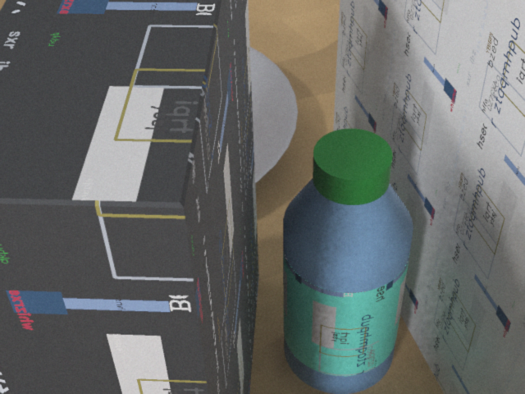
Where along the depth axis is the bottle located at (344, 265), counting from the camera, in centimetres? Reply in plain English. The depth at the bottle located at (344, 265) is 30.7 cm.
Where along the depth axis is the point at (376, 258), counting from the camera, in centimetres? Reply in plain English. The depth at the point at (376, 258) is 30.7 cm.
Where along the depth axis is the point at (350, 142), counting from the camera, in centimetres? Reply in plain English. The depth at the point at (350, 142) is 30.5 cm.
